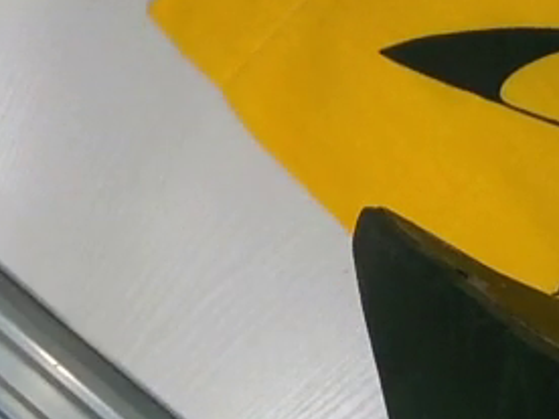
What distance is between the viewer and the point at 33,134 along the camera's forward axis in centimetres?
34.3

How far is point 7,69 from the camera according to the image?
13.01 inches

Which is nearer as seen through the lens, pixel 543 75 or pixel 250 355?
pixel 543 75

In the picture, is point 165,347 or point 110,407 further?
point 110,407

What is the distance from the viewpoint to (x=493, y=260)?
29.6 cm

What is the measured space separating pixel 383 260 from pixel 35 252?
275mm

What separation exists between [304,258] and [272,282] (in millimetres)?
20

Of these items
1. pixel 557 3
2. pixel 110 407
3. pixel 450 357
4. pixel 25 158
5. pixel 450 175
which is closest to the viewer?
pixel 450 357

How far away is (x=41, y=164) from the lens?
0.35 meters

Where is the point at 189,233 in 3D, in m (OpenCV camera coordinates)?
(-0.039, 0.010, 0.339)

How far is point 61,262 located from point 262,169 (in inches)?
4.85

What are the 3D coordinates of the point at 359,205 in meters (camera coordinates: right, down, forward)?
(0.028, -0.002, 0.304)

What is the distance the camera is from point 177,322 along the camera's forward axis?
0.37m

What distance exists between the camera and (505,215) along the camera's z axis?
0.29 metres

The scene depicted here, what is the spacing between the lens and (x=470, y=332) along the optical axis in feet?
0.35

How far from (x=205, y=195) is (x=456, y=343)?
22.4cm

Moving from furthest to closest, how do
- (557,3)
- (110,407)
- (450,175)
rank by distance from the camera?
(110,407)
(450,175)
(557,3)

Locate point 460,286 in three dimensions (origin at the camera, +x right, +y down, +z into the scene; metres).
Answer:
(0.023, 0.010, 0.110)

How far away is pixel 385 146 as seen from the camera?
28.9cm

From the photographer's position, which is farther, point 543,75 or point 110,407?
point 110,407

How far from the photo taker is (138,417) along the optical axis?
40.7cm

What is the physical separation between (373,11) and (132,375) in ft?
0.73

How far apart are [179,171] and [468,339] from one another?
22.9 cm
